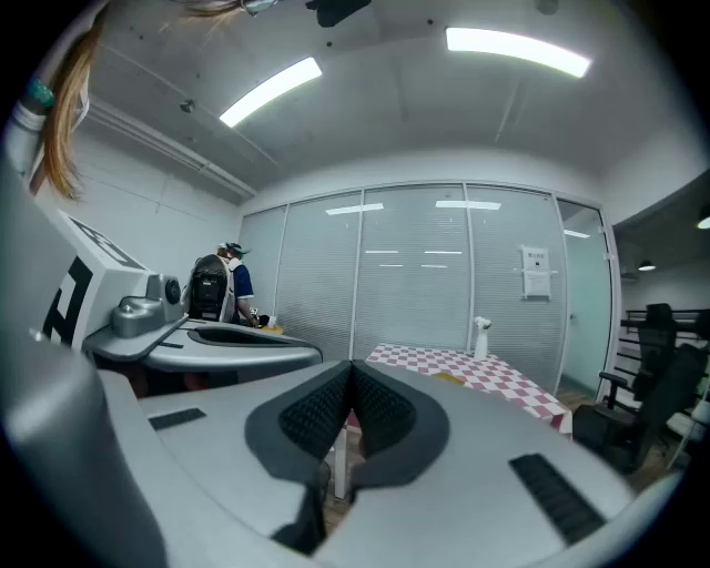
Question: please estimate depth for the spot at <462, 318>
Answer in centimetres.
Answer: Around 129.5 centimetres.

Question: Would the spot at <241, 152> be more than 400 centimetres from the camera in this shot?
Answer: No

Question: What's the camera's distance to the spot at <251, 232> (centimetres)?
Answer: Roughly 238.0 centimetres.

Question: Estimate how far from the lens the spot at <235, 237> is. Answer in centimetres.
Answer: Somewhere near 254.4 centimetres.

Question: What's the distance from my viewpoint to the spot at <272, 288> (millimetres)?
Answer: Looks like 2053 millimetres.

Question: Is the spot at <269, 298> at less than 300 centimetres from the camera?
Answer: Yes

